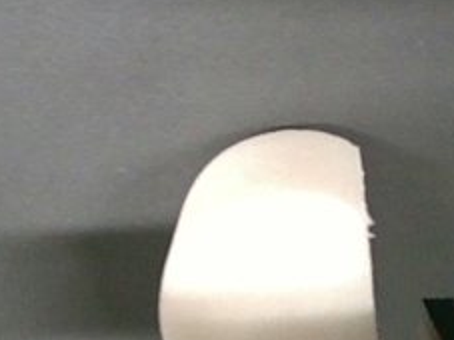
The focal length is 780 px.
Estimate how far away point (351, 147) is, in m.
0.16
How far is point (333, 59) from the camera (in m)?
0.16
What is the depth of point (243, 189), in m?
0.15
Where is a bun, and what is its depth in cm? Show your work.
Position in the image: (275, 323)
Edge pixels: (159, 310), (375, 294)
Size in pixels = √((375 - 159)² + (310 - 294)²) = 217 px
Real size ≈ 4.1 cm
Depth = focal length × real size / size in pixels = 780 × 4.1 / 217 = 14.7 cm
